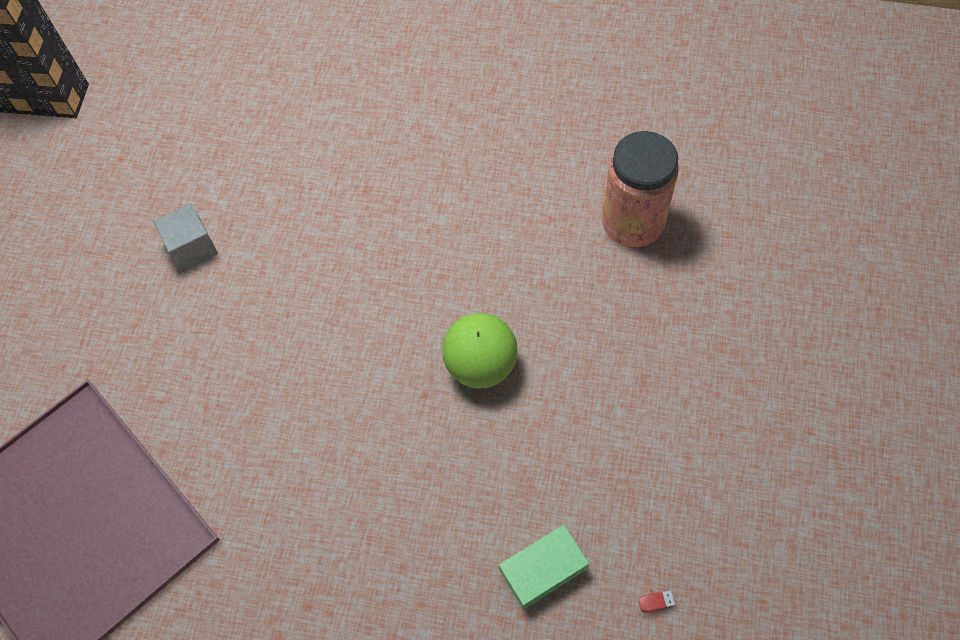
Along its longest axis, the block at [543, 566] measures eight centimetres.
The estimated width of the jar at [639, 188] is seven centimetres.
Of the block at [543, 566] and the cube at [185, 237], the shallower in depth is the block.
